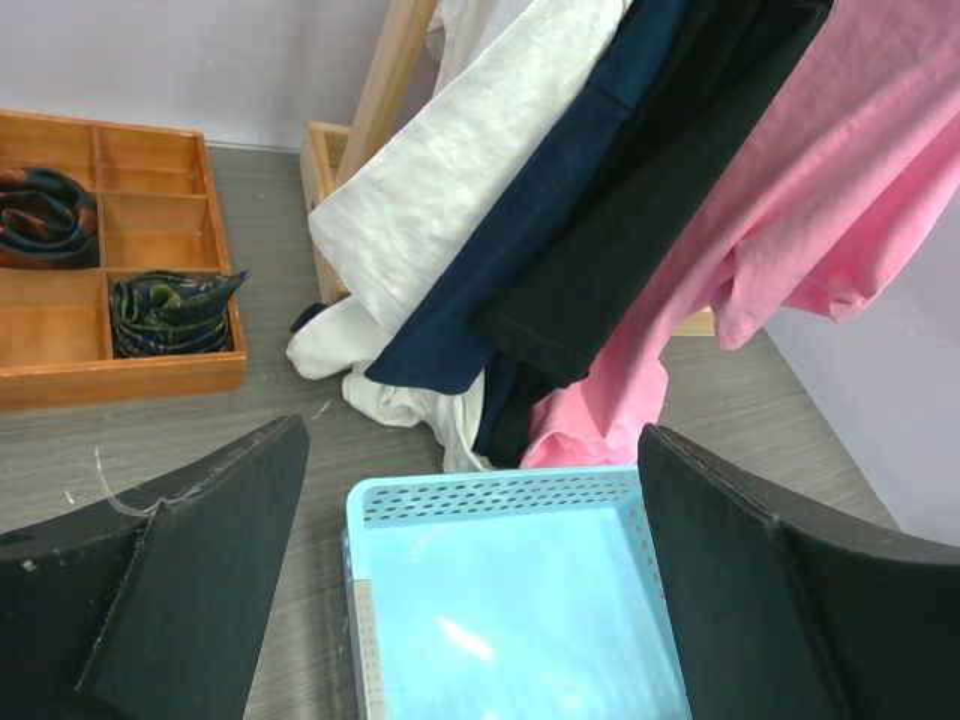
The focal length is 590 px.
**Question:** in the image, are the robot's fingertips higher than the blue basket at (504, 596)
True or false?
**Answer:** true

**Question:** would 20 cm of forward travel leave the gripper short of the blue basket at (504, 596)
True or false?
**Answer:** false

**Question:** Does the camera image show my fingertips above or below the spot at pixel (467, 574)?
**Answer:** above

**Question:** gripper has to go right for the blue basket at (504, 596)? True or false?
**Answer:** true

